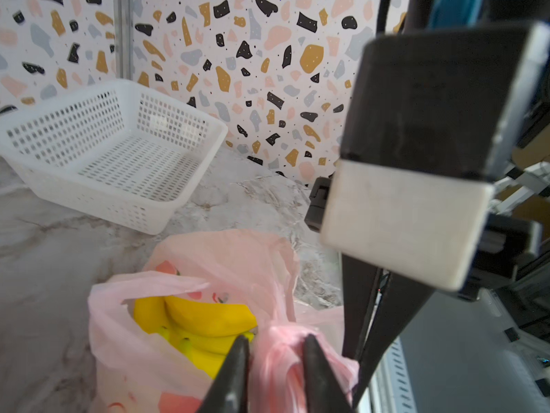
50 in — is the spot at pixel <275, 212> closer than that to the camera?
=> Yes
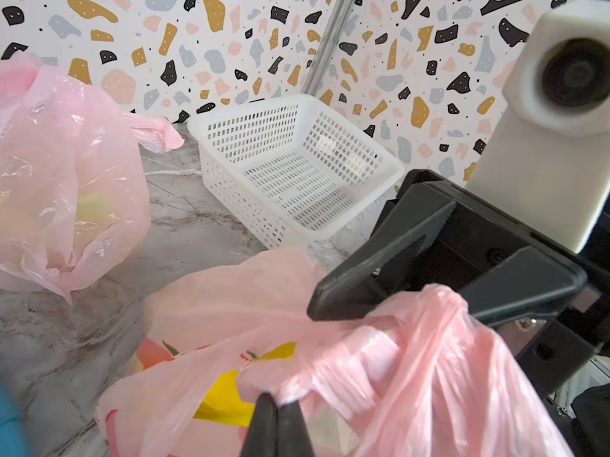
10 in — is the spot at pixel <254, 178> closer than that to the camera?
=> No
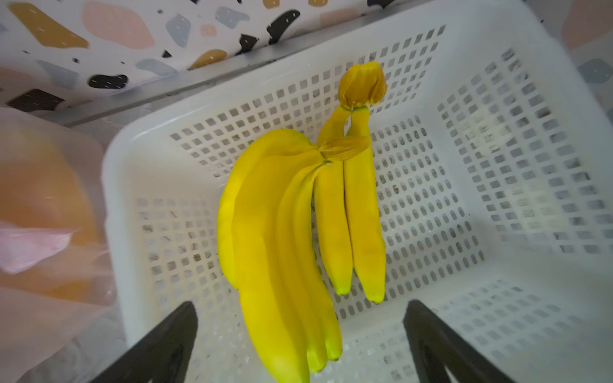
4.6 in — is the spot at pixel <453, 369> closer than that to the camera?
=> Yes
